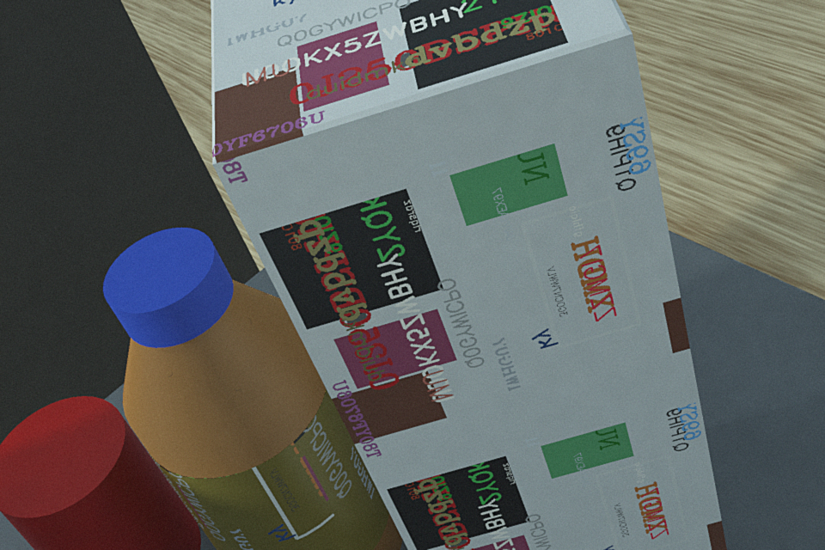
(1) What's the camera's distance to the bottle at [237, 406]? Answer in a sentence.
Solution: The distance from the camera to the bottle at [237, 406] comes out to 312 mm.
(2) What's the camera's distance to the spot at [592, 310]? Answer in a sentence.
Solution: The distance from the camera to the spot at [592, 310] comes out to 239 mm.
(3) What's the camera's distance to the spot at [208, 329]? Answer in a sentence.
Solution: The distance from the camera to the spot at [208, 329] comes out to 309 mm.
(4) What's the camera's distance to the spot at [477, 136]? Answer in a sentence.
Solution: The distance from the camera to the spot at [477, 136] comes out to 207 mm.
(5) What's the camera's distance to the spot at [138, 357]? Answer in a sentence.
Solution: The distance from the camera to the spot at [138, 357] comes out to 316 mm.
(6) What's the camera's distance to the spot at [253, 322]? Answer in a sentence.
Solution: The distance from the camera to the spot at [253, 322] comes out to 317 mm.
(7) How far back from the lens is the spot at [283, 247]? Answer in a sentence.
Solution: The estimated depth of the spot at [283, 247] from the camera is 218 mm.
(8) Where along the depth axis is the spot at [35, 34], counting from the camera? Answer in a sentence.
Solution: The picture puts the spot at [35, 34] at a depth of 736 mm.
